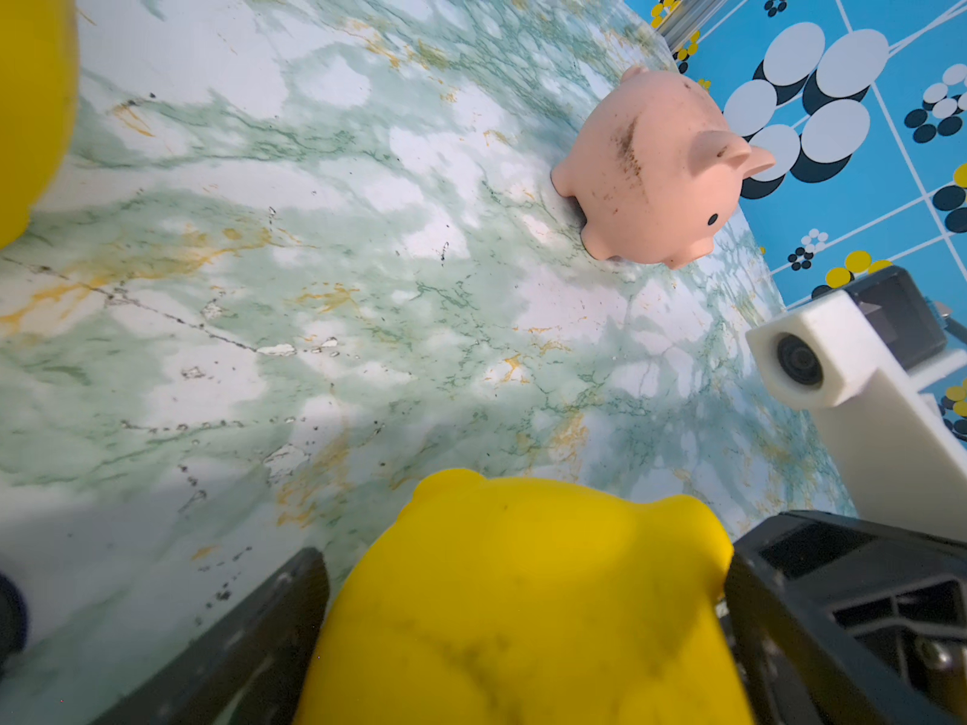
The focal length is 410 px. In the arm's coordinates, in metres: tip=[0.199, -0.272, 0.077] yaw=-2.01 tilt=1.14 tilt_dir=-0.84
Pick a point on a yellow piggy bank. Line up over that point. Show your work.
Yellow piggy bank: pixel (528, 605)
Spot straight below the gripper: (517, 571)
Offset right in the image ≈ -0.012 m, ignoring height (the point only appears right of the landing spot because of the viewpoint)
Offset up in the image ≈ -0.006 m
Image right, in the arm's axes = (cos(yaw), sin(yaw)) = (cos(-2.01), sin(-2.01)) = (-0.425, -0.905)
Image up, in the arm's axes = (-sin(yaw), cos(yaw)) = (0.905, -0.425)
Move = offset right · image right + offset up · image up = -0.012 · (-0.425, -0.905) + (-0.006) · (0.905, -0.425) = (0.000, 0.013) m
Target = tip + move = (0.199, -0.272) + (0.000, 0.013) = (0.199, -0.259) m
Distance to move = √(0.000² + 0.013²) = 0.013 m
Lined up to begin with (within 0.02 m)? 0.013 < 0.02, so yes
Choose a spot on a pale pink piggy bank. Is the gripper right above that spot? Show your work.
Pale pink piggy bank: pixel (657, 164)
Spot straight below the gripper: (517, 571)
Offset right in the image ≈ 0.094 m
Offset up in the image ≈ 0.198 m
Image right, in the arm's axes = (cos(yaw), sin(yaw)) = (cos(-2.01), sin(-2.01)) = (-0.425, -0.905)
Image up, in the arm's axes = (-sin(yaw), cos(yaw)) = (0.905, -0.425)
Move = offset right · image right + offset up · image up = 0.094 · (-0.425, -0.905) + 0.198 · (0.905, -0.425) = (0.139, -0.169) m
Target = tip + move = (0.199, -0.272) + (0.139, -0.169) = (0.338, -0.441) m
Distance to move = √(0.139² + (-0.169)²) = 0.219 m
Lined up (within 0.02 m)? 0.219 ≥ 0.02, so no
